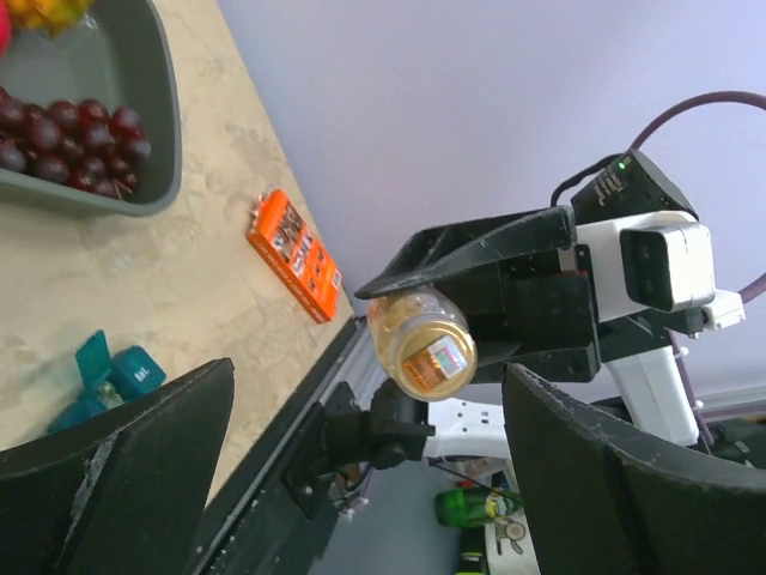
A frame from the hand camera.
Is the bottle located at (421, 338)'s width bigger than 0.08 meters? Nope
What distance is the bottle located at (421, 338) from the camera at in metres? 0.210 meters
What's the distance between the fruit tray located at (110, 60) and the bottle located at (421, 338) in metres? 0.442 meters
